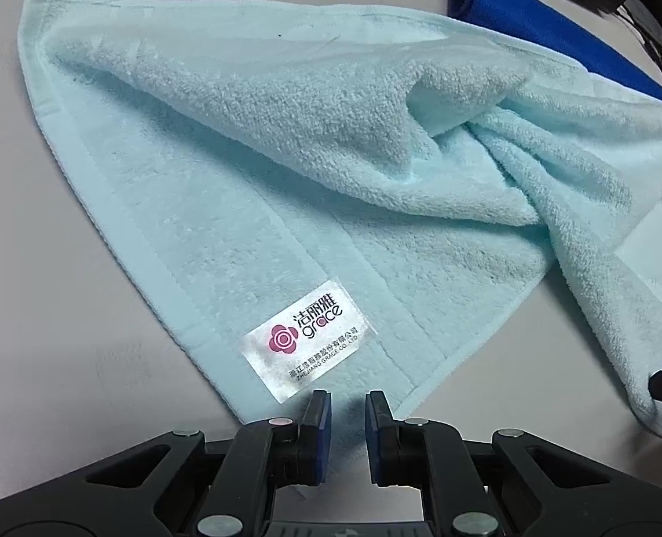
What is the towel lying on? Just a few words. A pale, flat surface
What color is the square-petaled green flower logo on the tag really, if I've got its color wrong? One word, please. Pink
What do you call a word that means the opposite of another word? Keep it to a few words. An antonym
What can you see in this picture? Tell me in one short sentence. A towel with a label, a dark blue item, some cables and a black gripper on a pale surface.
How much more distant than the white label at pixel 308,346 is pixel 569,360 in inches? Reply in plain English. Along the optical axis, pixel 569,360 is offset behind the white label at pixel 308,346 by 1.4in.
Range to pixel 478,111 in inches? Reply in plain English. The range from the camera to pixel 478,111 is 7.4in.
